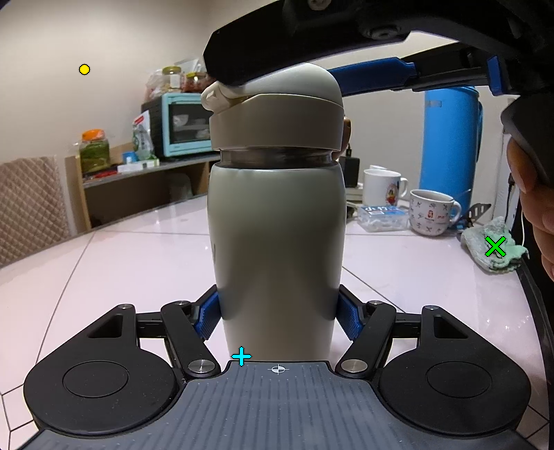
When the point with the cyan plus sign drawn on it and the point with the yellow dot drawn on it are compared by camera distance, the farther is the point with the yellow dot drawn on it.
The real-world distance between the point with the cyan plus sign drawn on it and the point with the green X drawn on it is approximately 399 mm.
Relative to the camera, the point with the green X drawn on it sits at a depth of 297 mm.
